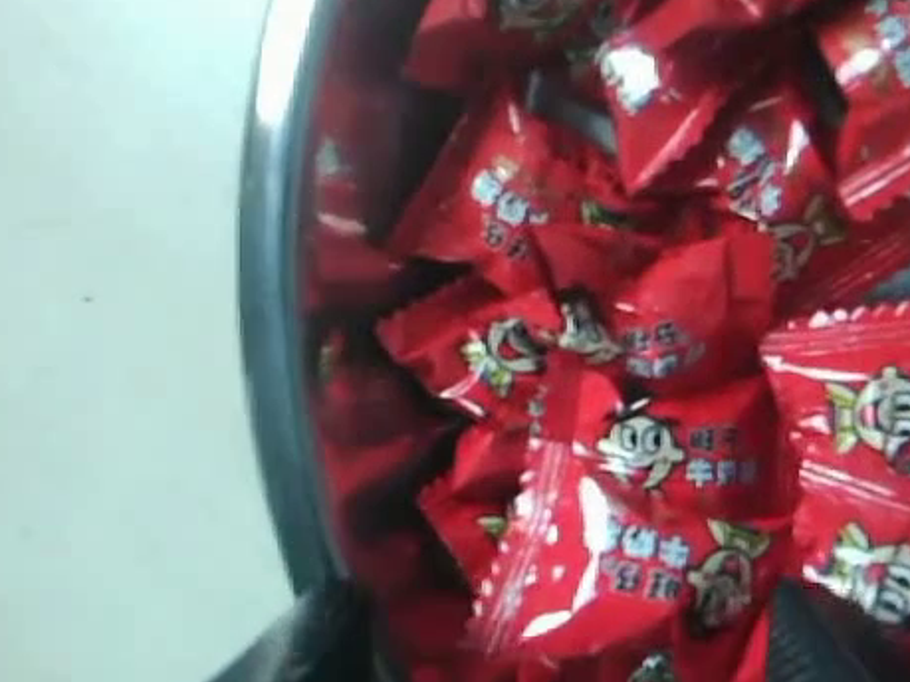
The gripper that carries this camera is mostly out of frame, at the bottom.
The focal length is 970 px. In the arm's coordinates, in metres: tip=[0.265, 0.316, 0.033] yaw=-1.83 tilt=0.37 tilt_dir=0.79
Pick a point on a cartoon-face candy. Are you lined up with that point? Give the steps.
Cartoon-face candy: pixel (639, 445)
Where the gripper would land: (601, 608)
Error right in the image ~ 0.002 m
Error up in the image ~ 0.021 m
Image right, in the arm's axes = (cos(yaw), sin(yaw)) = (cos(-1.83), sin(-1.83)) = (-0.256, -0.967)
Image up, in the arm's axes = (-sin(yaw), cos(yaw)) = (0.967, -0.256)
Move = error right * image right + error up * image up = 0.002 * (-0.256, -0.967) + 0.021 * (0.967, -0.256) = (0.020, -0.007) m
New position = tip + move = (0.265, 0.316) + (0.020, -0.007) = (0.285, 0.309) m
Distance to move = sqrt(0.020**2 + (-0.007)**2) = 0.021 m
Lined up (within 0.02 m)? 0.021 >= 0.02, so no
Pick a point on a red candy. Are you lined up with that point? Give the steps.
Red candy: pixel (903, 52)
Where the gripper would land: (601, 608)
Error right in the image ~ 0.032 m
Error up in the image ~ 0.073 m
Image right, in the arm's axes = (cos(yaw), sin(yaw)) = (cos(-1.83), sin(-1.83)) = (-0.256, -0.967)
Image up, in the arm's axes = (-sin(yaw), cos(yaw)) = (0.967, -0.256)
Move = error right * image right + error up * image up = 0.032 * (-0.256, -0.967) + 0.073 * (0.967, -0.256) = (0.062, -0.050) m
New position = tip + move = (0.265, 0.316) + (0.062, -0.050) = (0.327, 0.266) m
Distance to move = sqrt(0.062**2 + (-0.050)**2) = 0.080 m
Lined up (within 0.02 m)? 0.080 >= 0.02, so no
